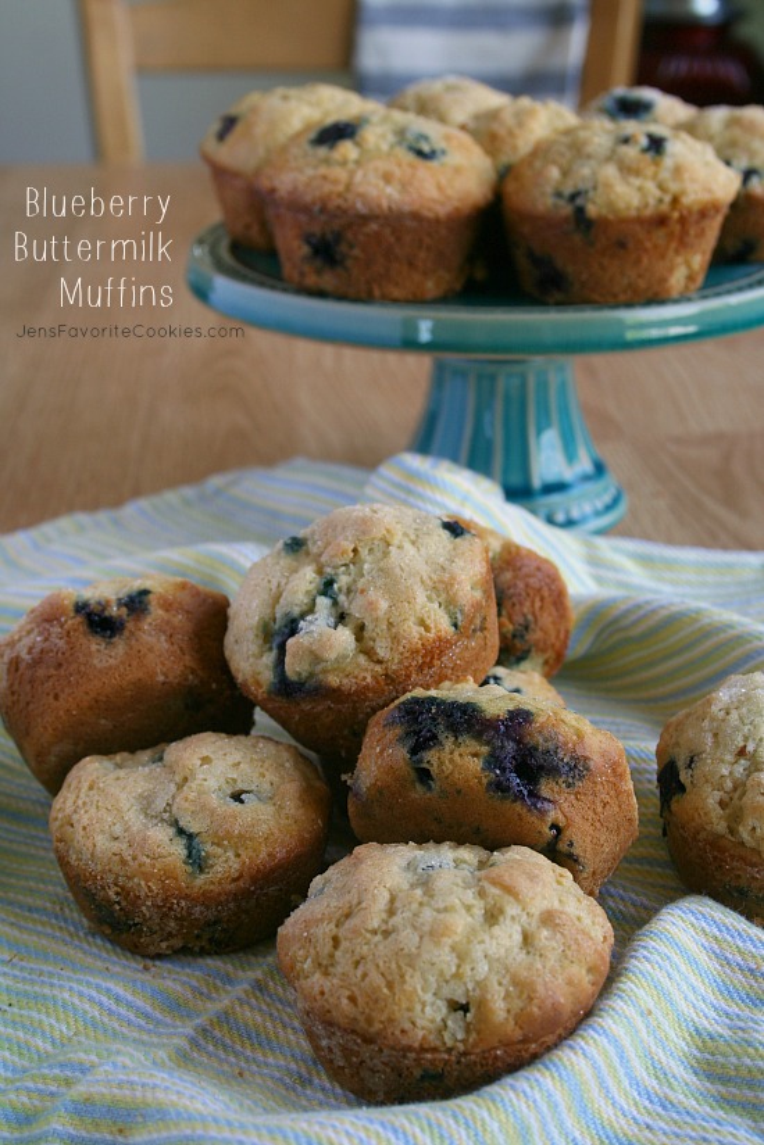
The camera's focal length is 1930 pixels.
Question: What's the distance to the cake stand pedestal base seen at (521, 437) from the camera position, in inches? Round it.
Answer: 29 inches

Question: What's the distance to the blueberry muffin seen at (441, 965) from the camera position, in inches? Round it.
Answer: 16 inches

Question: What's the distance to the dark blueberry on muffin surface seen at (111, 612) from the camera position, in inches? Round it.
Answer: 20 inches

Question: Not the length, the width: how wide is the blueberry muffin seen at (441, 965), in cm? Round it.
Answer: 7 centimeters

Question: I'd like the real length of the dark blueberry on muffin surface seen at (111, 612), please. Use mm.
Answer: 17 millimeters

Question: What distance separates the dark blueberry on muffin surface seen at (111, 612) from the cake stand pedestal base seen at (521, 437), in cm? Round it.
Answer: 25 centimeters

